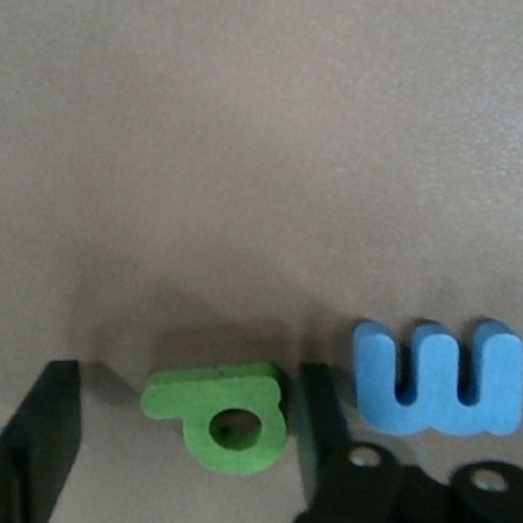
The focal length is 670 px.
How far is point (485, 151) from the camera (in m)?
0.144
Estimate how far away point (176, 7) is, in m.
0.143
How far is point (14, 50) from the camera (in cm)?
14.7
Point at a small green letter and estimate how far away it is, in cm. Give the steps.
Position in the image: (228, 406)
Opposite edges: (210, 368), (220, 471)
Size in pixels = √((220 - 210)² + (471 - 368)²) = 103 px
Actual size ≈ 2.4 cm
Distance from the camera = focal length · actual size / size in pixels = 670 · 2.4 / 103 = 15.6 cm
